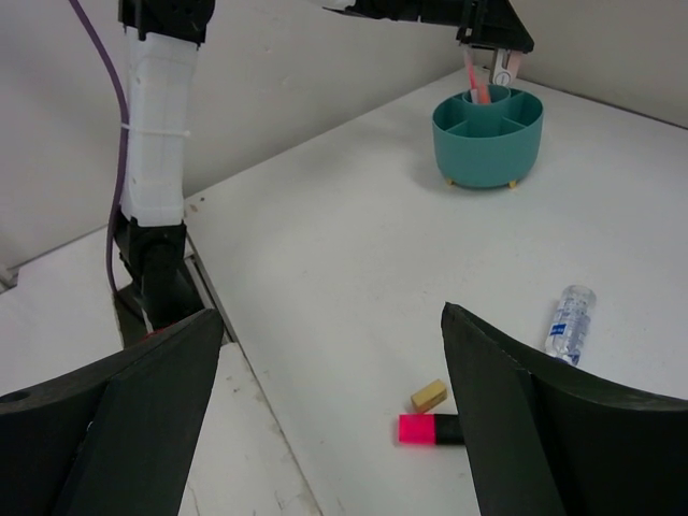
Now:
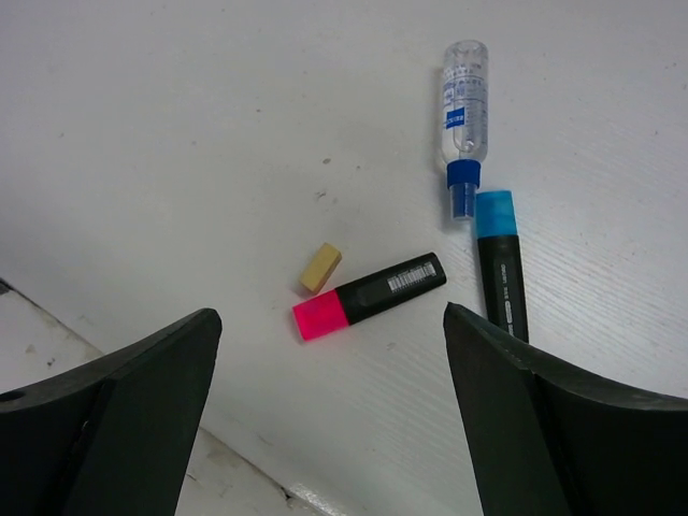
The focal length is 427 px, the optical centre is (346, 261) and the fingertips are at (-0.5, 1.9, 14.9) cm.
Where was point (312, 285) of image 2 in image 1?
[418, 402]
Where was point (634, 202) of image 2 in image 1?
out of view
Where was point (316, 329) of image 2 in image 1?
[410, 435]
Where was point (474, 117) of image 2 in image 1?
[571, 332]
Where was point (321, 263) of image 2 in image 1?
[430, 391]
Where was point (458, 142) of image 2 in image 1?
[557, 347]
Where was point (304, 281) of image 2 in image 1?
[414, 398]
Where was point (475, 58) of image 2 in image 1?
[584, 298]
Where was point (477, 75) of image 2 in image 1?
[581, 308]
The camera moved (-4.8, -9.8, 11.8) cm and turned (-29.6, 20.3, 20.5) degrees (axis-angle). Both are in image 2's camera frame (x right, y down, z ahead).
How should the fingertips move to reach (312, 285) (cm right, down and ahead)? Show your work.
Same point in image 1: (418, 402)
Lens distortion: small
With the camera's turn undone = (418, 402) rotated by (29.6, -20.3, -20.5) degrees = (269, 172)
Parallax in y = 172 - 285 = -113 px
Pixels from centre = 172 - 261 = -89 px
Depth = (focal length · move down - pixels from centre · move ahead) / parallax = (427 · (-9.8) - (-89) · 11.8) / (-113) = (-4184.6 - (-1050.2)) / (-113) = -3134.4 / (-113) = 27.7 cm
Right of the camera = (x - centre x) · depth / focal length = (312 - 346) · 27.7 / 427 = -2.2 cm
Down from the camera = (y - centre y) · depth / focal length = (285 - 261) · 27.7 / 427 = 1.6 cm
From the fingertips = (right, down, depth) - fingertips = (-2.2, 1.6, 27.7) - (-0.5, 1.9, 14.9) = (-1.7, -0.3, 12.8) cm
Between the fingers? no
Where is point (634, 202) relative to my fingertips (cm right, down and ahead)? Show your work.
Same point in image 1: out of view, so can't triangulate
Estimated depth ≈ 29.8 cm
Right of the camera ≈ 20.5 cm
Down from the camera ≈ -4.1 cm
From the fingertips = (right, down, depth) - fingertips = (20.5, -4.1, 29.8) - (-0.5, 1.9, 14.9) = (21.0, -6.0, 14.9) cm
Between the fingers? no
